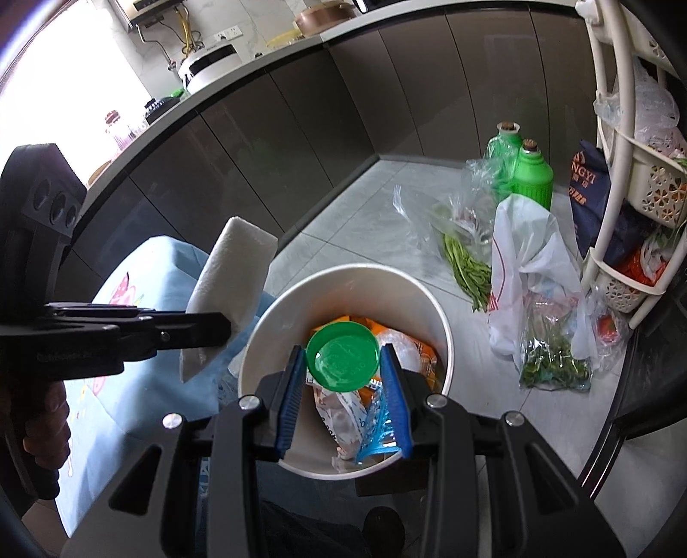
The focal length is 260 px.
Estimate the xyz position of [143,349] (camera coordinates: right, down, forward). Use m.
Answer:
(-0.083, 0.026, 0.084)

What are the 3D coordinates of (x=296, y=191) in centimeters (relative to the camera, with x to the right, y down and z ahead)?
(-21.2, -42.0, 111.0)

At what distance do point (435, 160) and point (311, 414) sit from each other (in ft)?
3.897

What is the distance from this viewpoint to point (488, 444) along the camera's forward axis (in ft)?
0.199

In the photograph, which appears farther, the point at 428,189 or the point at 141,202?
the point at 428,189

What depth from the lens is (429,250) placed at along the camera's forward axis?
0.812 metres

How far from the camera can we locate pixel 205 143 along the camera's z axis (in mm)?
759

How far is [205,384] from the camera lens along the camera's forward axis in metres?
0.194

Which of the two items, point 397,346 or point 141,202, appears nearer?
point 397,346

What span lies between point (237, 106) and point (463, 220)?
2.949 ft

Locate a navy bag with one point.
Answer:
(591, 176)

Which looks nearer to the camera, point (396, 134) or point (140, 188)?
point (140, 188)

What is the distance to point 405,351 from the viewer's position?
0.782ft

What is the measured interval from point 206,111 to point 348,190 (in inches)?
30.75

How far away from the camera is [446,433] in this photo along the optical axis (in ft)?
0.205

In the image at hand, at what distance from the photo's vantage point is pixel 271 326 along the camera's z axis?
267mm

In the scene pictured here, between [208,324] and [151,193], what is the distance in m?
0.895

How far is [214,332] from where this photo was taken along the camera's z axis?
0.128 m
